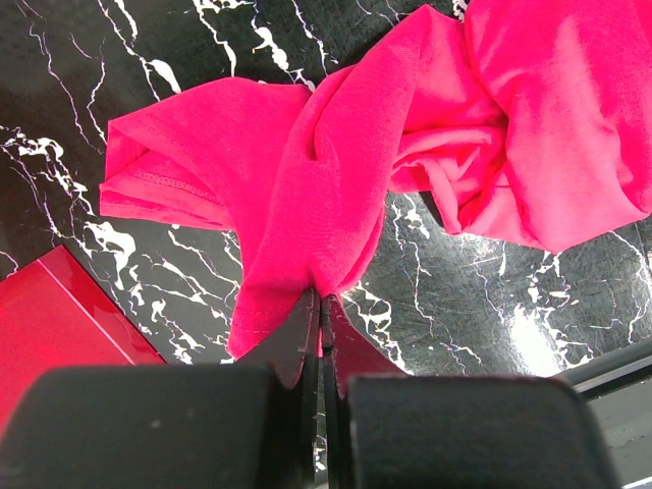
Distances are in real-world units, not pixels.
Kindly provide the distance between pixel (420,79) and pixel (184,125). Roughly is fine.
0.15 metres
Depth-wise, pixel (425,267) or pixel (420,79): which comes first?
pixel (420,79)
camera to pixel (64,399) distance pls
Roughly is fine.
0.03 metres
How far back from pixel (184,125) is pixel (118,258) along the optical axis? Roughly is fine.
0.07 metres
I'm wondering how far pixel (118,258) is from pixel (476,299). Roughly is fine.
0.28 metres
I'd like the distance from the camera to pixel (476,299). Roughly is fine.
0.32 metres
